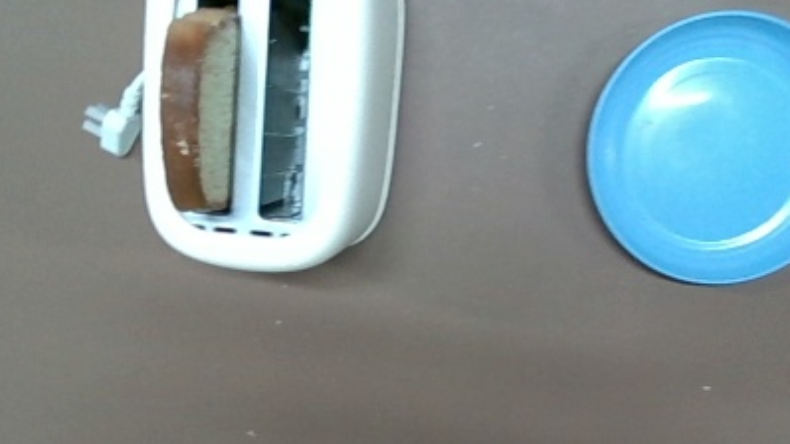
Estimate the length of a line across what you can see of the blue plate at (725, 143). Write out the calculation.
True span ~ 19.7 cm
Edge pixels: (723, 12), (723, 282)
Apparent span = 282 - 12 = 270 px
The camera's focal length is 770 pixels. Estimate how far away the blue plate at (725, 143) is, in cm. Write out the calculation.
Depth = focal length * true span / apparent span = 770 * 19.7 / 270 = 56.2 cm
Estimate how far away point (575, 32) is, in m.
0.574
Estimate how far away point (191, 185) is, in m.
0.398
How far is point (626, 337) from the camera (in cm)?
61.7
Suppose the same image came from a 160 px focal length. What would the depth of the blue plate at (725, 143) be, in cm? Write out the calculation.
Depth = focal length * true span / apparent span = 160 * 19.7 / 270 = 11.7 cm
